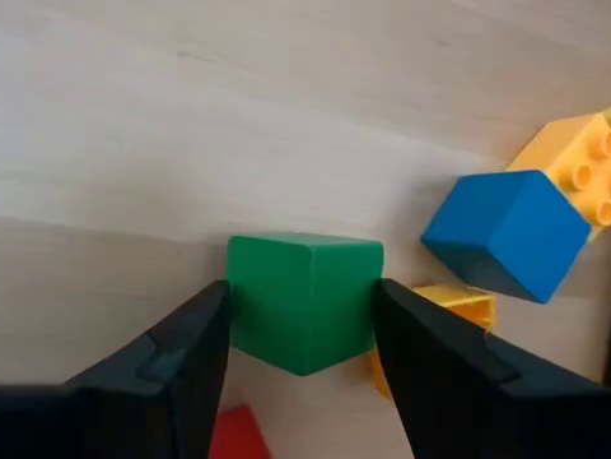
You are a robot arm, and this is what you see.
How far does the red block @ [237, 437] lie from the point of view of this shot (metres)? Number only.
0.115

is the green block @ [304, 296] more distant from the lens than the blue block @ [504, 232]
Nope

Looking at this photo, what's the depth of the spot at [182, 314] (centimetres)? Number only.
7.9

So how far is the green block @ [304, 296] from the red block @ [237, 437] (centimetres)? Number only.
5.3

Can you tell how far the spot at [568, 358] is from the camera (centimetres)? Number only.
18.0

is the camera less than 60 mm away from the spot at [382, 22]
Nope

